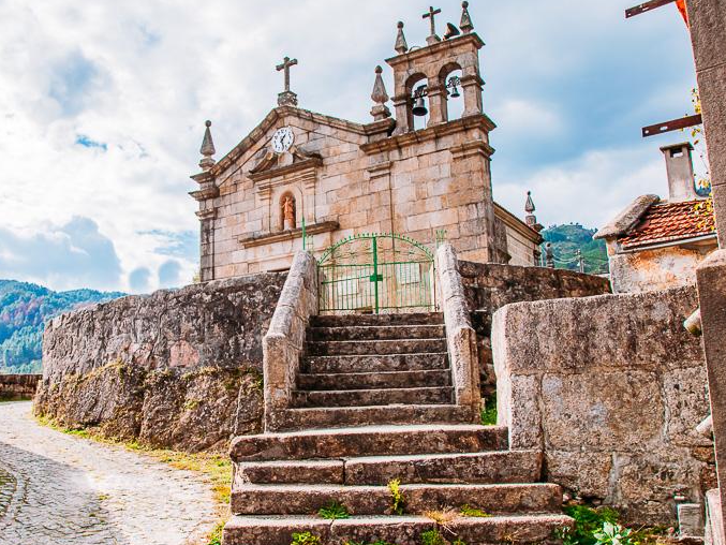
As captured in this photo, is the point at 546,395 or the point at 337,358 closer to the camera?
the point at 546,395

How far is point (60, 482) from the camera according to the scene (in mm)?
7273

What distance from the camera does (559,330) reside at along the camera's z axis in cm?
465

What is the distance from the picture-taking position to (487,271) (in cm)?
866

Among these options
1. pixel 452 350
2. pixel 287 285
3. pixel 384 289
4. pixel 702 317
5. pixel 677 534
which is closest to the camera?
pixel 702 317

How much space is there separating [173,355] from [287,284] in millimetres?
2893

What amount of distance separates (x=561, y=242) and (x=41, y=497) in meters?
75.7

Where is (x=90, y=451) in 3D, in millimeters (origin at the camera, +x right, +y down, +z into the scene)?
(-3743, 2453, 9035)

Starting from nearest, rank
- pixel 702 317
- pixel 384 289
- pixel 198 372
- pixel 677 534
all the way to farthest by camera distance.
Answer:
1. pixel 702 317
2. pixel 677 534
3. pixel 198 372
4. pixel 384 289

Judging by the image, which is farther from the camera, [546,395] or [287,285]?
[287,285]

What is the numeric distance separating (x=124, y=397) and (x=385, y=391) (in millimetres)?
5227

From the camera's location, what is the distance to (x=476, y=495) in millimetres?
4552

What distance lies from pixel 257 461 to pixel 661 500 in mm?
2878

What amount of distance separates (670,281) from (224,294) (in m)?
9.31

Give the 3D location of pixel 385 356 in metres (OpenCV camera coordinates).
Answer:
(0.23, 0.87, 6.85)

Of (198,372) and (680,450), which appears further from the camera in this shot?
(198,372)

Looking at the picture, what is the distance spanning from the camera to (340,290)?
13.0m

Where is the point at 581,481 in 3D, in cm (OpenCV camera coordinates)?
(151, 144, 456)

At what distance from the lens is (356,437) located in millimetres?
5167

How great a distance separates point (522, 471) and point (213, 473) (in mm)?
4336

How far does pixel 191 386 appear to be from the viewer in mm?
9145

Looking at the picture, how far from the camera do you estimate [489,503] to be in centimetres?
453

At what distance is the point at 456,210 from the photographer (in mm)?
13241
